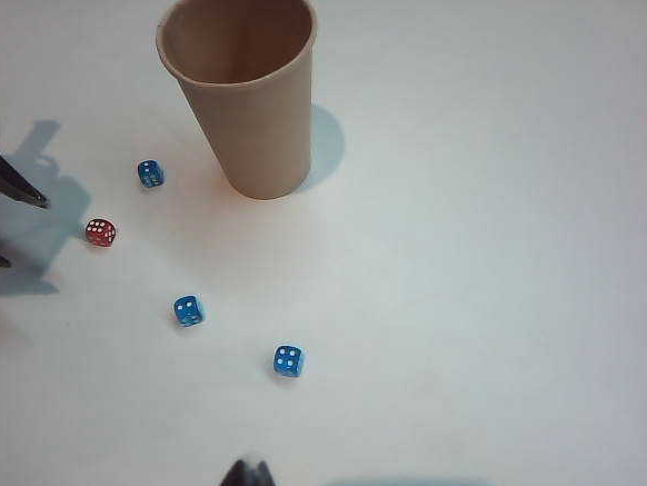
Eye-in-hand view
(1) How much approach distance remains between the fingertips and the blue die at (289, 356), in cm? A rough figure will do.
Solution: 12 centimeters or so.
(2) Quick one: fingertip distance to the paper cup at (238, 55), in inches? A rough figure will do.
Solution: It measures 9 inches.
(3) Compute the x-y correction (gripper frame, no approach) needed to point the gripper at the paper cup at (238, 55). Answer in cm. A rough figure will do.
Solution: Move the gripper 3 centimeters to the left and 4 centimeters up.
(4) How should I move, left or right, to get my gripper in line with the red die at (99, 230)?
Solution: Left, as far as I can tell.
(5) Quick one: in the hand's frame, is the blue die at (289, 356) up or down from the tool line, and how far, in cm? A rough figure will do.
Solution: The up/down move of the end effector in its own frame that lines it up with the blue die at (289, 356) is 8 centimeters down.
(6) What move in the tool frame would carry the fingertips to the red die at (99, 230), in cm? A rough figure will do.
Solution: The TCP reaches the red die at (99, 230) after a tool-frame translation of 11 centimeters to the left, 5 centimeters down and 19 centimeters forward.
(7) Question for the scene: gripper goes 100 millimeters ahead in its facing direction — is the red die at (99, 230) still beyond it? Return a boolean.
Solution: True
